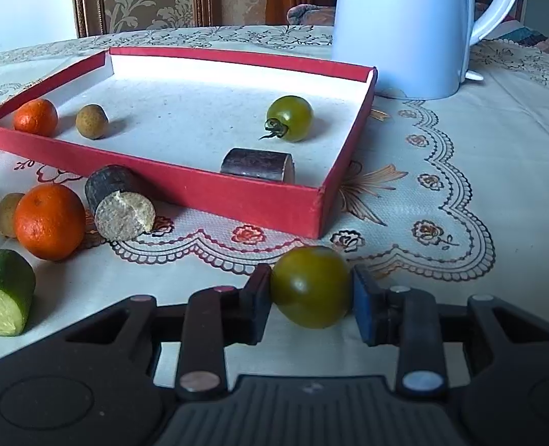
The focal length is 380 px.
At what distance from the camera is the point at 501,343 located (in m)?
0.062

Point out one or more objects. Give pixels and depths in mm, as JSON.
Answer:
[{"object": "cane stub", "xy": [122, 204], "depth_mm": 188}, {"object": "red tray", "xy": [221, 189], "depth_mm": 196}, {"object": "green tomato", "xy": [310, 286], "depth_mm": 127}]

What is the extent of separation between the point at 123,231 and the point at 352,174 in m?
0.147

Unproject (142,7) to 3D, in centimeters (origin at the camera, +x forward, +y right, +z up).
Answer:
(89.5, -38.4, 58.6)

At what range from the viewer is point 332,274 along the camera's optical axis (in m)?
0.129

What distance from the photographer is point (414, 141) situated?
0.275 m

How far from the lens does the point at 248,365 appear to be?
14.5cm

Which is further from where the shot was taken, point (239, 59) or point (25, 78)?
point (25, 78)

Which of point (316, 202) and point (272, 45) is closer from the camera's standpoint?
point (316, 202)

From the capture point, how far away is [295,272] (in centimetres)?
12.9

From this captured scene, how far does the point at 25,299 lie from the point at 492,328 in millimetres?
183

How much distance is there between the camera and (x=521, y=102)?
1.137 feet

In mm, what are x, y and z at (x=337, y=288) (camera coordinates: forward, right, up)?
(128, 21, -23)

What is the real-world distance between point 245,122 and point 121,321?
23.5 centimetres

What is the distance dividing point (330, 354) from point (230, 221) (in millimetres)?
99

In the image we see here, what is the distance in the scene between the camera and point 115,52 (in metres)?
0.387

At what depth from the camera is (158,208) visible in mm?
223

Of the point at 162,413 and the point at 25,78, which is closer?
the point at 162,413
